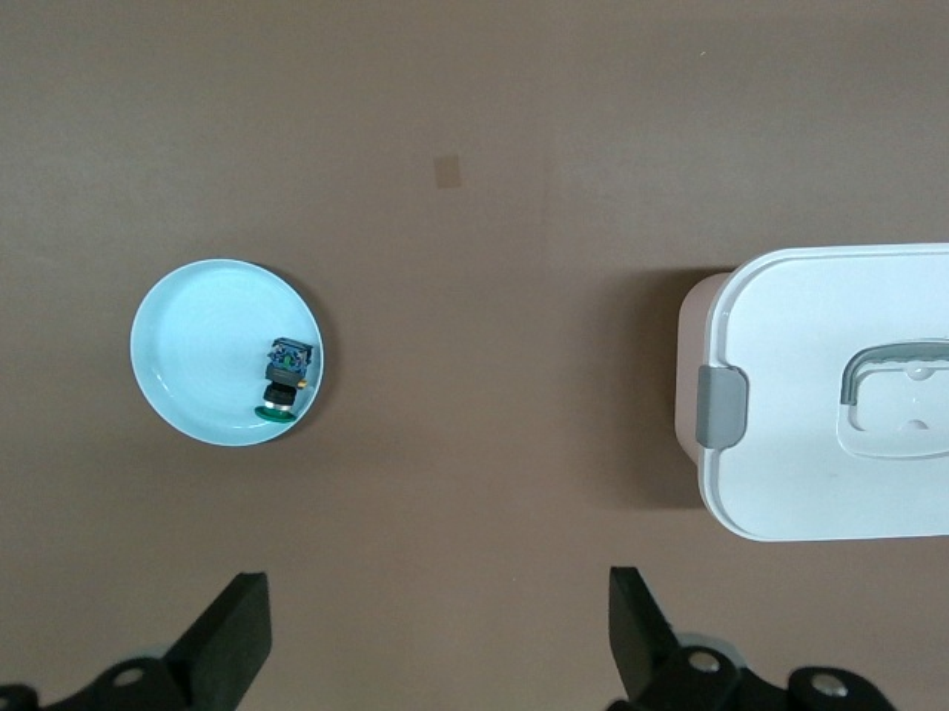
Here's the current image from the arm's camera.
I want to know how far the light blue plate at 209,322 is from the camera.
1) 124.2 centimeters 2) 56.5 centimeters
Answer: 2) 56.5 centimeters
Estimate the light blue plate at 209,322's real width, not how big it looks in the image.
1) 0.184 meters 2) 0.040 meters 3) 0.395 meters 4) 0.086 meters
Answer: 1) 0.184 meters
